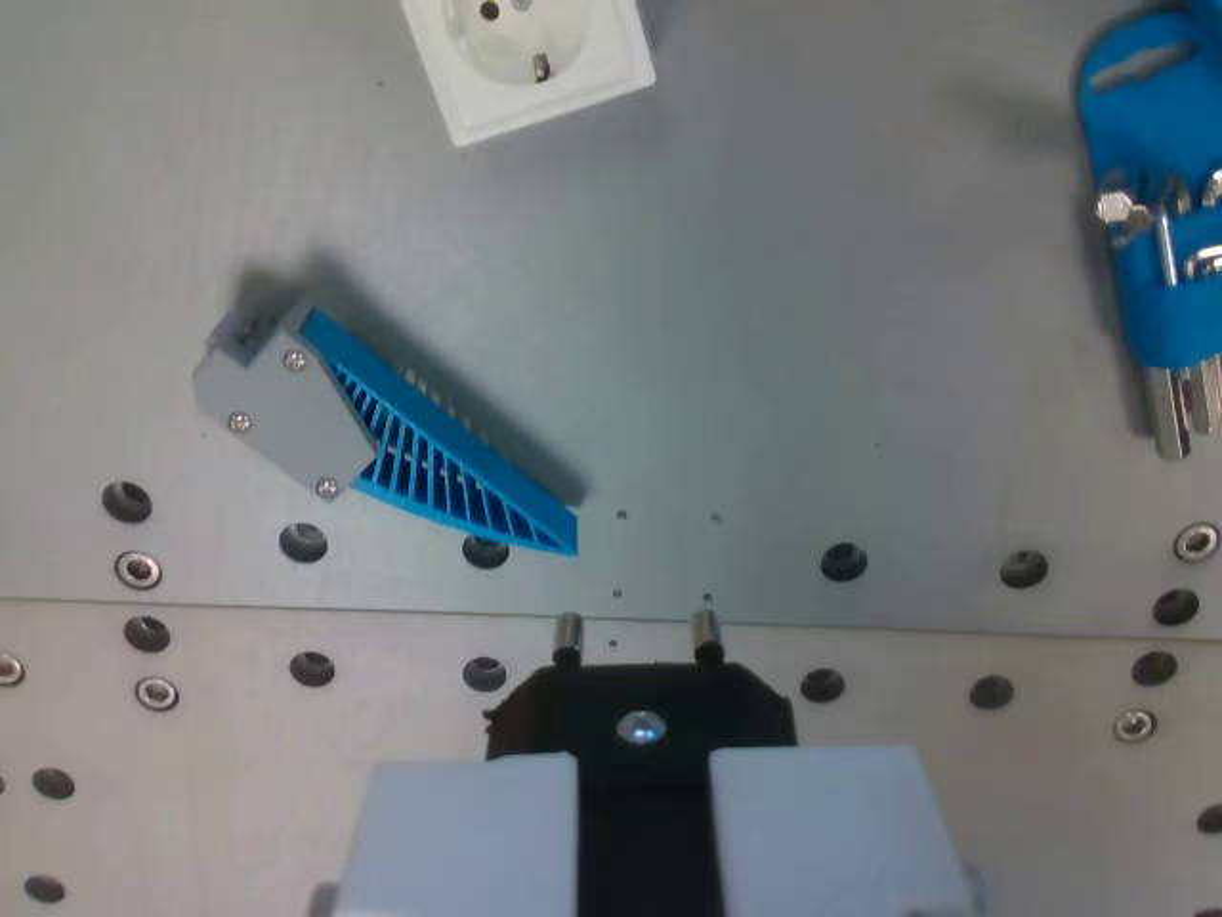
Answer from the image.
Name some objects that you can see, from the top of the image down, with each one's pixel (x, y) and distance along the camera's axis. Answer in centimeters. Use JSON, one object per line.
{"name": "white power socket", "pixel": [493, 67], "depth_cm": 32.1}
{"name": "blue hex key set", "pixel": [1150, 88], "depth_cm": 36.8}
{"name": "blue gray plastic part", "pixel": [1161, 125], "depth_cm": 37.1}
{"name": "blue gray plastic part", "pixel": [428, 463], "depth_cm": 39.9}

